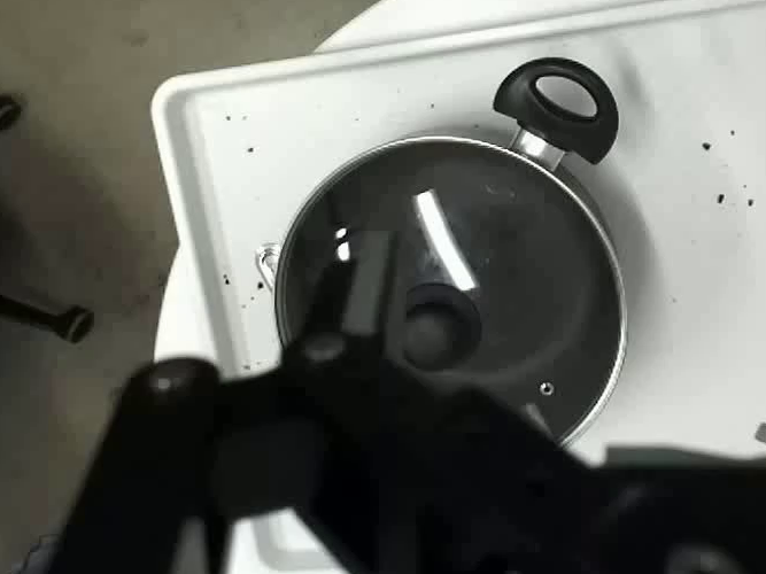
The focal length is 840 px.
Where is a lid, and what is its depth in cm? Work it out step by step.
Pixel: (503, 325)
Opposite edges: (301, 212), (622, 325)
Span in the image = sqrt((622 - 301)^2 + (325 - 212)^2) = 340 px
True span: about 25.1 cm
Depth = focal length * true span / span in the image = 840 * 25.1 / 340 = 62.0 cm
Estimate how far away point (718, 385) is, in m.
0.67
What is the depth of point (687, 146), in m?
0.64
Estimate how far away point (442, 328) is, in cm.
52.1
